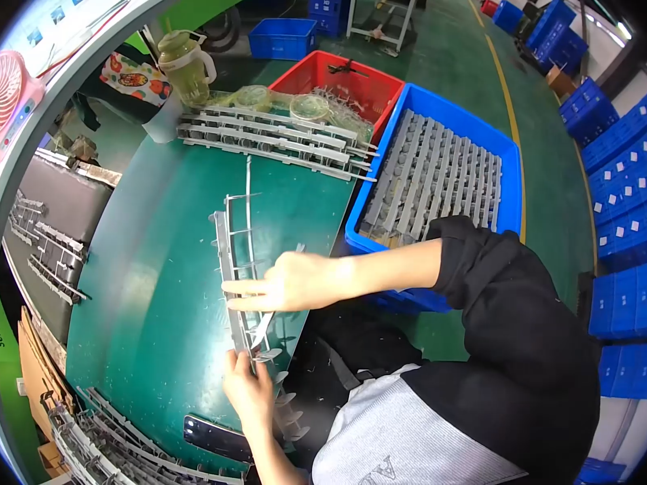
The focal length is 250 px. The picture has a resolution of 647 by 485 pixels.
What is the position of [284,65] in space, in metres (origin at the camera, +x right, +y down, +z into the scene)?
(-0.322, -1.479, 1.657)

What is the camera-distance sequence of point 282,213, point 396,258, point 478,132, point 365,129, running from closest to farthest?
point 396,258
point 282,213
point 365,129
point 478,132

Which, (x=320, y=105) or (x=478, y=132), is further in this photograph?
(x=478, y=132)

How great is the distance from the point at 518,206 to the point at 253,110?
0.70 meters

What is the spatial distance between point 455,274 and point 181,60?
2.224 ft

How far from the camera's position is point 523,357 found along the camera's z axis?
148 millimetres

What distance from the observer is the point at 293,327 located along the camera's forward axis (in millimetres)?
425

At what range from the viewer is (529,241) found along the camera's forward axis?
49.73 inches

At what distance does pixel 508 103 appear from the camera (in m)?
1.71

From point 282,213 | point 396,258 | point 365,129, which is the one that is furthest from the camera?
point 365,129

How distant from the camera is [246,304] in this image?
273 mm

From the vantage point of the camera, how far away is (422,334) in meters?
1.15

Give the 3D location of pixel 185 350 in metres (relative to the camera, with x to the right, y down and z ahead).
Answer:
(-0.269, 0.209, 0.395)

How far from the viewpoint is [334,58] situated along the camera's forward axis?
1.03m

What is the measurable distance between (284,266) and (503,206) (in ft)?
2.14

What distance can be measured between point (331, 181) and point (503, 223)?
0.48 metres

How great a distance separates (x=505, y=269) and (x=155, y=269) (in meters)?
0.59

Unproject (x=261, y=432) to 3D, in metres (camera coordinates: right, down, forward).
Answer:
(-0.085, 0.260, 0.259)

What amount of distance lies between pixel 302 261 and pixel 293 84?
1.24m

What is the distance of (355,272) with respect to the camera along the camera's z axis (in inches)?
11.18

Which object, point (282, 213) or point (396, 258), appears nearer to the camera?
point (396, 258)

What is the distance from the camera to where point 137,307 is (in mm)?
405

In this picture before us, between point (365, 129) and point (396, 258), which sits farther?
point (365, 129)
